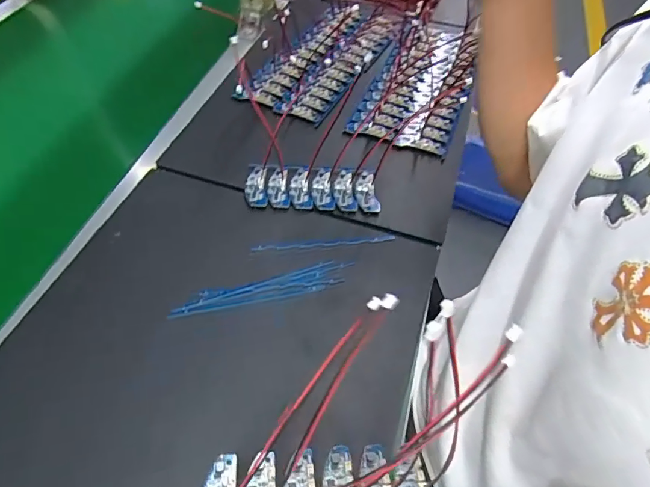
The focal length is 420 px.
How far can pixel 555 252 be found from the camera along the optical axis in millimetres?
324

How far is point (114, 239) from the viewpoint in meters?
0.462

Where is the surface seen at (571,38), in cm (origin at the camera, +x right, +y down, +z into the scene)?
(22.0, -18.3, 37.7)

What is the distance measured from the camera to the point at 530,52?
1.253 feet

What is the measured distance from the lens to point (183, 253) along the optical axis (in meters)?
0.467

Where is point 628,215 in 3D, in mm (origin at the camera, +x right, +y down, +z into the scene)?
(182, -17, 252)

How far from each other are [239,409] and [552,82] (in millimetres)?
419

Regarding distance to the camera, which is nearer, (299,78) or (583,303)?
(583,303)

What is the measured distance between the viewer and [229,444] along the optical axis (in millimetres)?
357

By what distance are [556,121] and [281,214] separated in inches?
11.35

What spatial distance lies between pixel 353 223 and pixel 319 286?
0.295ft

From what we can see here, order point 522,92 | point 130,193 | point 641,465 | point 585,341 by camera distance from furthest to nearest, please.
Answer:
point 130,193
point 522,92
point 585,341
point 641,465

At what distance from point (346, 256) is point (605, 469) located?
28.0 cm

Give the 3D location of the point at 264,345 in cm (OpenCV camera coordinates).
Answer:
(-5.8, 9.8, 40.4)

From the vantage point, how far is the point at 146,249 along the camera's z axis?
0.462 meters

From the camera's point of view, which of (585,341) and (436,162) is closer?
(585,341)

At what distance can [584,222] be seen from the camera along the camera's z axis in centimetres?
29.2

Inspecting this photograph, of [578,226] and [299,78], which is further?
[299,78]

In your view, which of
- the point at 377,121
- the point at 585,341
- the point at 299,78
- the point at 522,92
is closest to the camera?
the point at 585,341

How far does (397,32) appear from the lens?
2.349ft

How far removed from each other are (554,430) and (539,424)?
0.021 meters

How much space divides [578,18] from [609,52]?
2.53 inches

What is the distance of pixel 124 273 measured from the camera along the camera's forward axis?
0.450m
